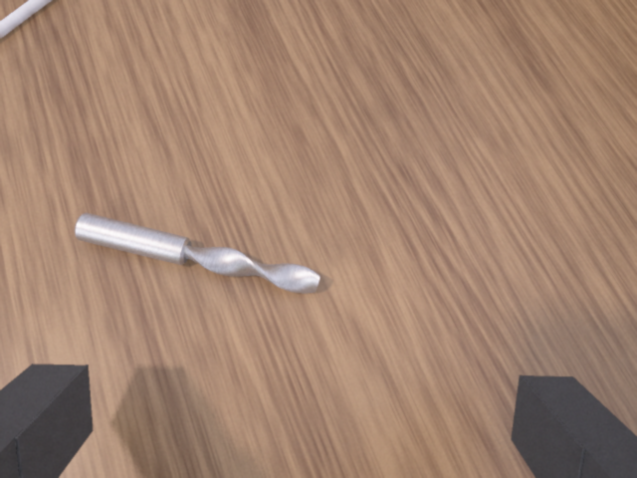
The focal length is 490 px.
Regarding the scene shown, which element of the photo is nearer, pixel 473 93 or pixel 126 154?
pixel 126 154

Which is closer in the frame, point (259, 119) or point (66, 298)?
point (66, 298)

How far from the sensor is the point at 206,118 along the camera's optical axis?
183 millimetres

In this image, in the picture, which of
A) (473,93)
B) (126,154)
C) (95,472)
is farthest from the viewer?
(473,93)

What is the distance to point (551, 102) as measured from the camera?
20.3cm

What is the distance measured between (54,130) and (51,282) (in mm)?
57

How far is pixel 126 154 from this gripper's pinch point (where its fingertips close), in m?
0.110

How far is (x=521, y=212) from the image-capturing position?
180mm

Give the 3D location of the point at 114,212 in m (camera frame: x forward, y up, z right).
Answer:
(0.164, 0.009, -0.069)

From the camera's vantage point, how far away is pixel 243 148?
0.179 meters

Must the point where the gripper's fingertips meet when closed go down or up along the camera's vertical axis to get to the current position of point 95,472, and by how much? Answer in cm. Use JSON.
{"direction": "down", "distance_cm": 2.5}

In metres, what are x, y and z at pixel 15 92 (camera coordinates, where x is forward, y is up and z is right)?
(0.179, 0.054, -0.111)

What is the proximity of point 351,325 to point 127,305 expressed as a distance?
2.80 inches

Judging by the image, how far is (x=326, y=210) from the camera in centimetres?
17.3

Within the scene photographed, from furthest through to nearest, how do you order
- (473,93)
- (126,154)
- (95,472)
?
1. (473,93)
2. (126,154)
3. (95,472)

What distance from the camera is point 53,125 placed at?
0.175m

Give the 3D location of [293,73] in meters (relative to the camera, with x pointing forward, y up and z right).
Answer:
(0.195, 0.066, -0.010)

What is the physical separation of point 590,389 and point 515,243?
0.053 m

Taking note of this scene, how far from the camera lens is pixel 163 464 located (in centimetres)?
13.7

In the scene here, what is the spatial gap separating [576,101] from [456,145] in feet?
0.199

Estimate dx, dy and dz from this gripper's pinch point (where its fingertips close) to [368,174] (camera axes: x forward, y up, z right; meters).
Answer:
(0.062, 0.064, 0.022)

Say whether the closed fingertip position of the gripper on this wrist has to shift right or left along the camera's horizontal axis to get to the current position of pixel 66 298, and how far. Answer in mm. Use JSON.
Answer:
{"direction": "left", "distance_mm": 75}

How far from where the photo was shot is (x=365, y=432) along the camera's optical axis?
0.145 meters

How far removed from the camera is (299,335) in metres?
0.155

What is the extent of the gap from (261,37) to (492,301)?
13.7 centimetres

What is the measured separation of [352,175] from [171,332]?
0.083 metres
